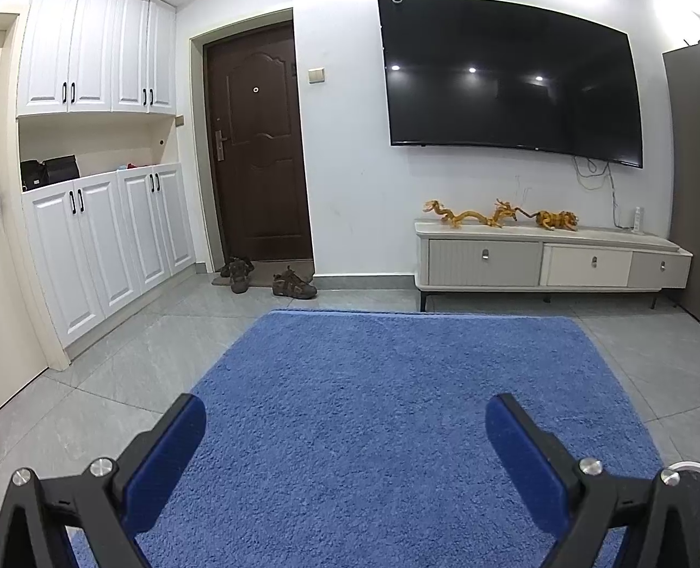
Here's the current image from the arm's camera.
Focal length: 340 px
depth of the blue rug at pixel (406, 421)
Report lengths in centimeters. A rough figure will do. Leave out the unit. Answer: 35
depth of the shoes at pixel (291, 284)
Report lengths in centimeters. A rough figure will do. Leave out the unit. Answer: 192
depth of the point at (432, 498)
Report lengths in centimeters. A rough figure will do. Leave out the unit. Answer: 25
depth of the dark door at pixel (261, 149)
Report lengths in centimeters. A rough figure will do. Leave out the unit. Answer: 239
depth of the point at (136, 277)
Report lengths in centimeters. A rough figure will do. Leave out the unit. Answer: 189
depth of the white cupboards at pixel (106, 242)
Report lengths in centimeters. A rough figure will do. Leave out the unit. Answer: 160
